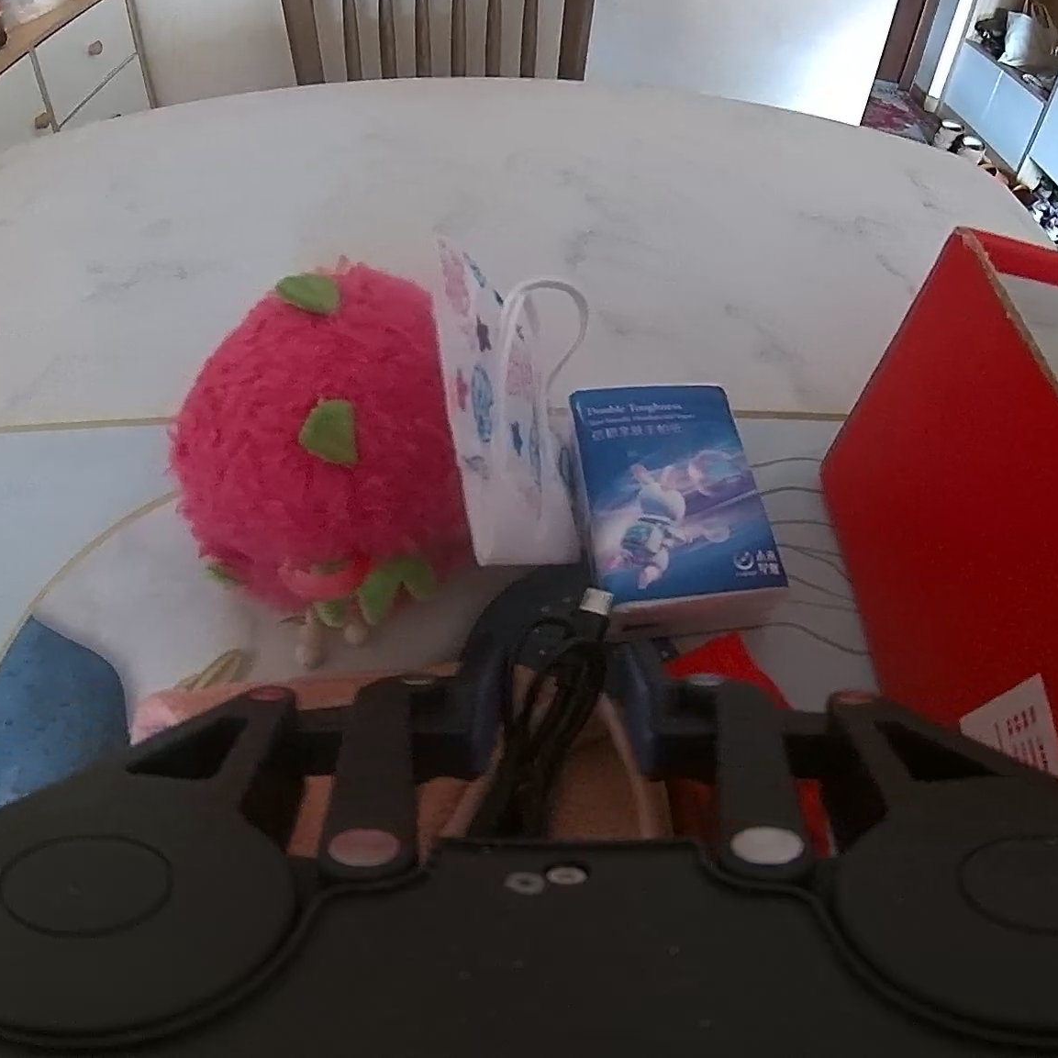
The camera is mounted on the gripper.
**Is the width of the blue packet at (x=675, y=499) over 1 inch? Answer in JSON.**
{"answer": true}

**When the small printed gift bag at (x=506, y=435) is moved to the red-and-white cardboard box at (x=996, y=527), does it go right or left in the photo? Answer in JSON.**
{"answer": "right"}

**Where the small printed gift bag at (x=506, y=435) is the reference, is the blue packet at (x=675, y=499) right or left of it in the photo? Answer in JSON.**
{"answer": "right"}

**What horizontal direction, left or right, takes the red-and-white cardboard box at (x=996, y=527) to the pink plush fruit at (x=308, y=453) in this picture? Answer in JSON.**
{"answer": "left"}

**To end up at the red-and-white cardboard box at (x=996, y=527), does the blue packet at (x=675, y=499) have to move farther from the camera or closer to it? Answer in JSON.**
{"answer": "closer"}

